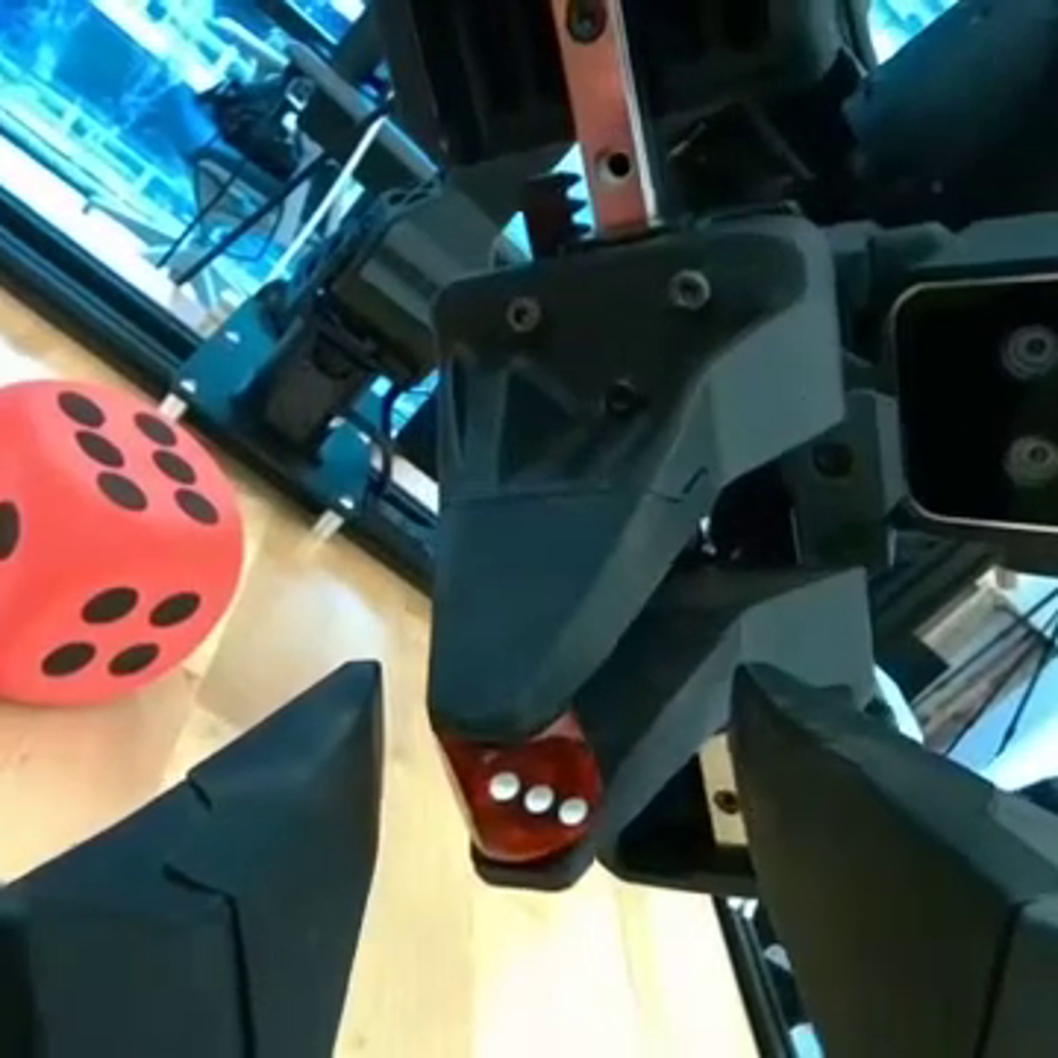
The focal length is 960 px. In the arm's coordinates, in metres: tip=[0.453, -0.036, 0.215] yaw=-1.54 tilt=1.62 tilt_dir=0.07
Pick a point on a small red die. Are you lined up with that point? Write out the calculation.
Small red die: at (521, 800)
Spot straight below the gripper: (548, 705)
Gap right in the picture: about 0.006 m (as if seen from straight overhead; perspective puts the point's pixel left of the landing spot)
Gap up in the picture: about 0.000 m
Picture right, in the arm's axes = (cos(yaw), sin(yaw)) = (cos(-1.54), sin(-1.54)) = (0.031, -1.000)
Picture up, in the arm's axes = (-sin(yaw), cos(yaw)) = (1.000, 0.031)
Move = gap right * picture right + gap up * picture up = 0.006 * (0.031, -1.000) + 0.000 * (1.000, 0.031) = (0.000, -0.006) m
Goal = tip + move = (0.453, -0.036) + (0.000, -0.006) = (0.453, -0.042) m
Length of the move = sqrt(0.000^2 + (-0.006)^2) = 0.006 m
Lined up (within 0.02 m)? 0.006 < 0.02, so yes
